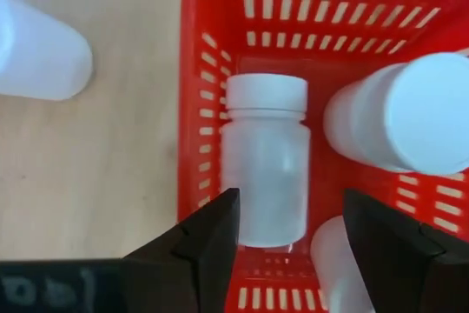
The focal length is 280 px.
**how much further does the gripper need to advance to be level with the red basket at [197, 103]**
0.6 centimetres.

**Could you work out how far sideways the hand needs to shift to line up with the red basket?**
Left: 3.7 centimetres.

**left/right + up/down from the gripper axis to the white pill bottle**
Left: 1.3 centimetres and up: 1.0 centimetres.

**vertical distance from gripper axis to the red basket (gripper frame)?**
Up: 3.7 centimetres.

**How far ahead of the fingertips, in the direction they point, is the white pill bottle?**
1.1 centimetres.

